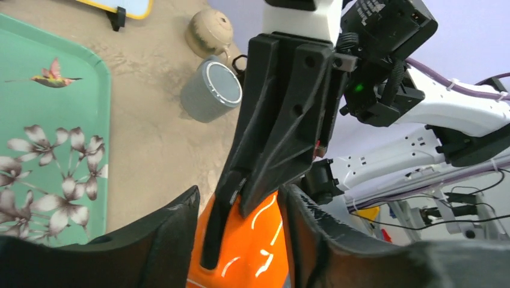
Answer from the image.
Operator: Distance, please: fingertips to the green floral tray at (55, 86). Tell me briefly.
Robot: Something like 13.3 in.
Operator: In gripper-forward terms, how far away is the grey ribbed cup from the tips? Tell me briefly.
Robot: About 11.8 in along the axis.
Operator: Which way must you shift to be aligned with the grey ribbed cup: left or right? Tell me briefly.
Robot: Confirmed: left.
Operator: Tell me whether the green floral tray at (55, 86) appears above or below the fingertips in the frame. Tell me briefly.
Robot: In the frame, the green floral tray at (55, 86) is above the fingertips.
